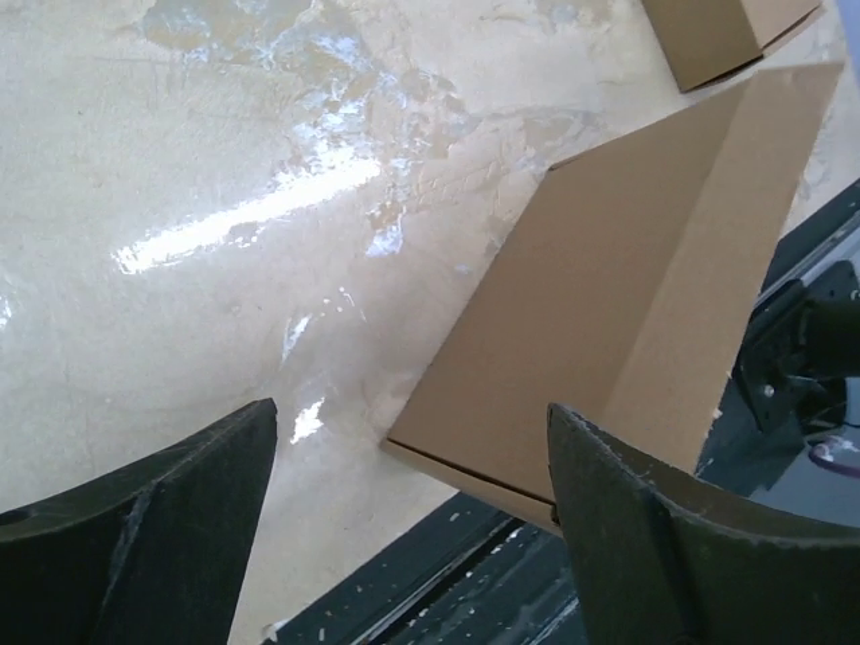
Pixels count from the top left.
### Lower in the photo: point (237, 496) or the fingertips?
point (237, 496)

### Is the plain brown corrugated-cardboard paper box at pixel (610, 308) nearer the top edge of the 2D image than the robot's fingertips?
yes

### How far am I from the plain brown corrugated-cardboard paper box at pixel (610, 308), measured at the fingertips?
9.3 centimetres

